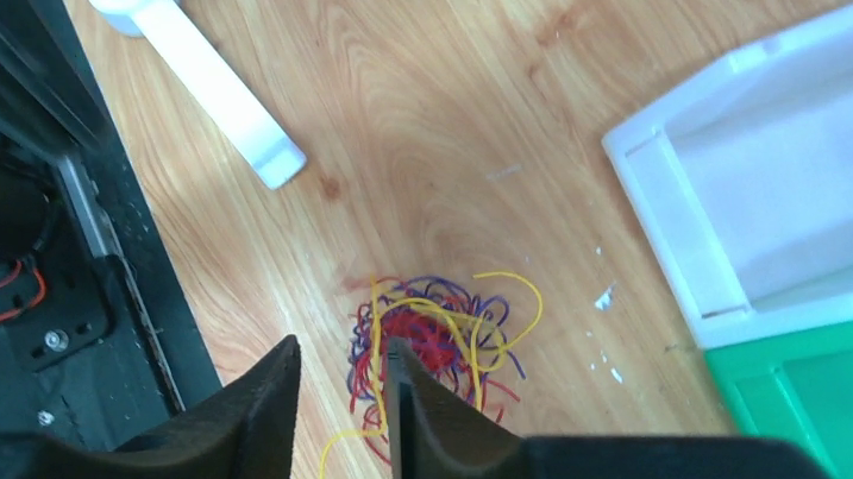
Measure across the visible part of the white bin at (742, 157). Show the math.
Actual span ≈ 12.0 cm
Opposite edges: (731, 52), (836, 323)
Span in the image = √((836 − 731)² + (323 − 52)²) = 291 px
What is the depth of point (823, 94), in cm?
27.7
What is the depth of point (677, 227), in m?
0.249
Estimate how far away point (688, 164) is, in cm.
28.6
